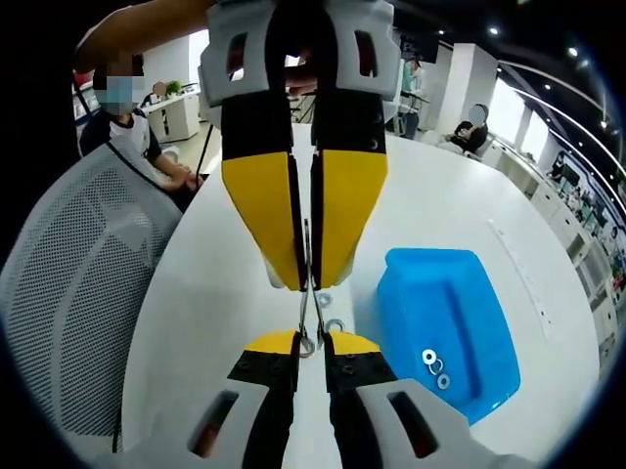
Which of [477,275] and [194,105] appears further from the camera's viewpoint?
[194,105]

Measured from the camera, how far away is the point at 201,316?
0.542ft

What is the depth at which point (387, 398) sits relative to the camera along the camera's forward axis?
0.050 m

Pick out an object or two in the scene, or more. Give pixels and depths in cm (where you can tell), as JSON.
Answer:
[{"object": "mesh chair", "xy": [77, 293]}, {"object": "washer", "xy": [307, 344], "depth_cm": 16.1}]

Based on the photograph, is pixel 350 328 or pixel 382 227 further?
pixel 382 227

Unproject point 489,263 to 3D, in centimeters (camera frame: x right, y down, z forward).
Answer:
(28.4, 4.0, 24.7)

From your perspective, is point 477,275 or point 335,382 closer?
point 335,382

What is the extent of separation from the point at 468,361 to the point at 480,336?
29mm

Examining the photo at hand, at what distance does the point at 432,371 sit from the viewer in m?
0.140

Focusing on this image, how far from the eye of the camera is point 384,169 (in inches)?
2.35

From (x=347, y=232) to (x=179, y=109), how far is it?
3.445 meters

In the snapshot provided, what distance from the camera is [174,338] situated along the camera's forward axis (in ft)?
0.470

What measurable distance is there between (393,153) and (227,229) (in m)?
0.461

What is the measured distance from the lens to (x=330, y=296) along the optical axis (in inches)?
7.78

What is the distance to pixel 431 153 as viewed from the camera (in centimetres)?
56.7

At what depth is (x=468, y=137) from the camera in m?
1.494

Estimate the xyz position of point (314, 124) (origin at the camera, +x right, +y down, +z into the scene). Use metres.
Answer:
(0.000, -0.038, 0.062)

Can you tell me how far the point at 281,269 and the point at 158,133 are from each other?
3912mm
